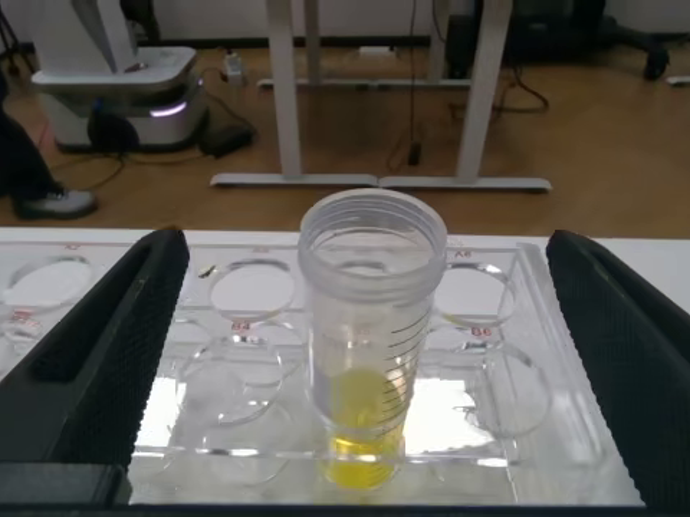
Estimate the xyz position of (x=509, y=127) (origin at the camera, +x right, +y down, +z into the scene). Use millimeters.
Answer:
(700, -560, 2007)

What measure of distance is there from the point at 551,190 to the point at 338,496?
1.658 m

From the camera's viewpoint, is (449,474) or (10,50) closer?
(449,474)

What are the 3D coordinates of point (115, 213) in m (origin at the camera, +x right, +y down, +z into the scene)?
(-0.771, -0.152, 1.546)

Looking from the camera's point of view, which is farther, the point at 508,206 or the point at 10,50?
the point at 10,50

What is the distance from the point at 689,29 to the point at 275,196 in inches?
112.61

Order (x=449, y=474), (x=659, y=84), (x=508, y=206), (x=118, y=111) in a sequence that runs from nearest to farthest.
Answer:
(x=449, y=474) < (x=508, y=206) < (x=118, y=111) < (x=659, y=84)

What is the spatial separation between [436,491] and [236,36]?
3209 millimetres

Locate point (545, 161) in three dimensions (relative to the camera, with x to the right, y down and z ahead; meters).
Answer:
(0.761, -0.368, 1.792)

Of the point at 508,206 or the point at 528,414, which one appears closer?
the point at 528,414

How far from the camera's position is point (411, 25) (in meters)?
2.919

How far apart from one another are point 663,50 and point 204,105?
7.216 feet

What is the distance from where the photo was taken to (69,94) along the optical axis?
172.4cm

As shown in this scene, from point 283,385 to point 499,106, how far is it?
7.343ft

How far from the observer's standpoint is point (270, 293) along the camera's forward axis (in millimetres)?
253

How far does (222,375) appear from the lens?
204 millimetres

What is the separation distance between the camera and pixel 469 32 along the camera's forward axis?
7.829 ft

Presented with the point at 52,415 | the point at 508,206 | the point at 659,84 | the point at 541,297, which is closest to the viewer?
the point at 52,415

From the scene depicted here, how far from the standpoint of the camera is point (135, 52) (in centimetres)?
190.8

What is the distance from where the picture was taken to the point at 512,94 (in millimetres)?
2273

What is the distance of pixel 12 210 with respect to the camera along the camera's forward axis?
155.7 centimetres

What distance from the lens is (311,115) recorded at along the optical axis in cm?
212.0

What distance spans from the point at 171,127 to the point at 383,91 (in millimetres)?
1062
